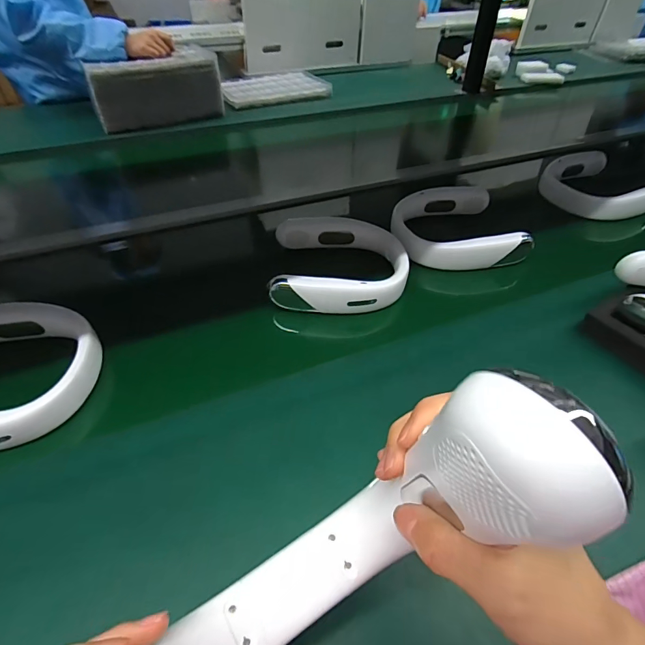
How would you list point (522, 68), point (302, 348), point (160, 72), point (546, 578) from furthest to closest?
point (522, 68) → point (160, 72) → point (302, 348) → point (546, 578)

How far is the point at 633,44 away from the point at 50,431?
2.408 m

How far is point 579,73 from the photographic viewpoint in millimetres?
1574

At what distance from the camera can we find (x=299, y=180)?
5.748 feet

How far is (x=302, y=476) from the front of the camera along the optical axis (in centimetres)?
46.4

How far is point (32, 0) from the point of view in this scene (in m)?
0.982

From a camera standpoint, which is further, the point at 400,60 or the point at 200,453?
the point at 400,60

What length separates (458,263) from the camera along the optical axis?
64.1cm

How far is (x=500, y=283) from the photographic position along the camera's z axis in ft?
2.199

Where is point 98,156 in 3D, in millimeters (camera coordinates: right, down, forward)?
(-729, -540, 1299)

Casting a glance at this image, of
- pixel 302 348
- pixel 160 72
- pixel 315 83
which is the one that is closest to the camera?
pixel 302 348

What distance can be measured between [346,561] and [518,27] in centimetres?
224.0

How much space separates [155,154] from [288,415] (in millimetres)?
966

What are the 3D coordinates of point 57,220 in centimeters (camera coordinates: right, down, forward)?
(-105.7, -40.6, 158.8)

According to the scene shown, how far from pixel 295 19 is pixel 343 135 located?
1.462 feet

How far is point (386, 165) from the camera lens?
178.9 centimetres

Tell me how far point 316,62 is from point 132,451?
1.475 meters

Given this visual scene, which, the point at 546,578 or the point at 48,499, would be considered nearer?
the point at 546,578

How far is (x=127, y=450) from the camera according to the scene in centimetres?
44.9

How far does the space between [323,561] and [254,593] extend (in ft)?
0.141

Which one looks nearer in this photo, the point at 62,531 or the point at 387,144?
the point at 62,531

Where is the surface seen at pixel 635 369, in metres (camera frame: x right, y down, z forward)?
(0.378, 0.056, 0.481)

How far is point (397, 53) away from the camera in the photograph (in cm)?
153.4
